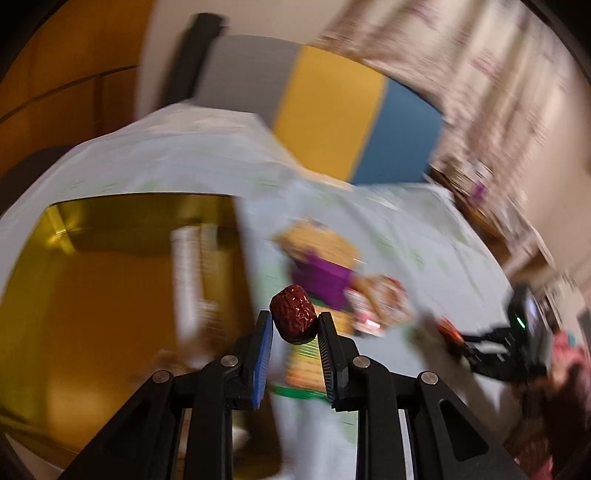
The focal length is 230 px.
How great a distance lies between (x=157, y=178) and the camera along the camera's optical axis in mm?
321

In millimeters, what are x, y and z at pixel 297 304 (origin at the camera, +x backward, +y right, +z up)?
(-119, 2, -25)

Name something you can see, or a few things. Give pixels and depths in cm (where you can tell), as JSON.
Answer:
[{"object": "gold-lined box", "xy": [92, 281]}, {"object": "wrinkled dark red date", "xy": [294, 314], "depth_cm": 11.6}]

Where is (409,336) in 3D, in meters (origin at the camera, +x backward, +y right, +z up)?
(-0.267, 0.159, -0.108)

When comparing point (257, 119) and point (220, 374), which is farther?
point (257, 119)

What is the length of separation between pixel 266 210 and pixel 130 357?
26.3cm

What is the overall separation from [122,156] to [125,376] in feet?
1.394

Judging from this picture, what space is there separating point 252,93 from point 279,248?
31.71 inches

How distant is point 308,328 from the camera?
0.373 feet

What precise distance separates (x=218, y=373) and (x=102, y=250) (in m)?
0.263

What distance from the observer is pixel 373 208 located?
1.533ft

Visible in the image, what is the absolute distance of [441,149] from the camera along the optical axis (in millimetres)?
1049

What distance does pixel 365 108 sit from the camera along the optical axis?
777 mm

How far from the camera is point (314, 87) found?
2.393 feet

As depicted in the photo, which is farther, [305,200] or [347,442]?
[305,200]

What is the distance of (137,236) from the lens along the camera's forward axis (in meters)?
0.240

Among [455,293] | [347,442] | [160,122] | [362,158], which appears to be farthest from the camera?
[362,158]

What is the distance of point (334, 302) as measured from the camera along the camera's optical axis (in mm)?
247
